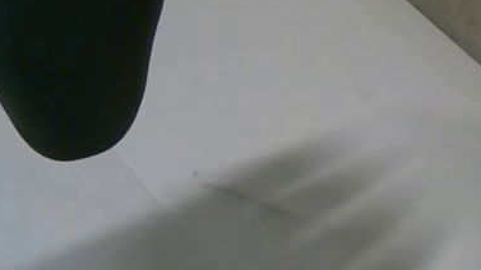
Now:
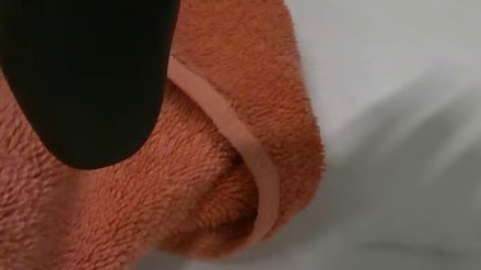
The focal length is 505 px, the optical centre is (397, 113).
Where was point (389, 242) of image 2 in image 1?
[229, 189]
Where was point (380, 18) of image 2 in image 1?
[270, 24]
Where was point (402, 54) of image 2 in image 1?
[281, 57]
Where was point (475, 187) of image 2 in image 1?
[315, 171]
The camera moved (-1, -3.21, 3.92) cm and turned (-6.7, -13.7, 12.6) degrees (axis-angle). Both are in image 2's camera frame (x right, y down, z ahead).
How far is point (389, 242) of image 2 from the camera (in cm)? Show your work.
In image 1: (229, 189)
Lens distortion: small
With the camera's turn undone = (229, 189) rotated by (6.7, 13.7, -12.6) degrees = (369, 147)
Disparity in y = 147 - 242 = -95 px
Pixels from centre = 147 - 113 = 34 px
Depth = (focal length · move down - pixels from centre · move ahead) / disparity = (505 · (-3.21) - 34 · 3.92) / (-95) = (-1621.05 - 133.28) / (-95) = -1754.33 / (-95) = 18.5 cm
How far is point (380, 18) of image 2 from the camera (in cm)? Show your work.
In image 1: (270, 24)
Lens distortion: small
With the camera's turn undone = (270, 24) rotated by (6.7, 13.7, -12.6) degrees = (368, -17)
Disparity in y = -17 - 18 = -35 px
Pixels from centre = -17 - 113 = -130 px
Depth = (focal length · move down - pixels from centre · move ahead) / disparity = (505 · (-3.21) - (-130) · 3.92) / (-35) = (-1621.05 - (-509.6)) / (-35) = -1111.45 / (-35) = 31.8 cm
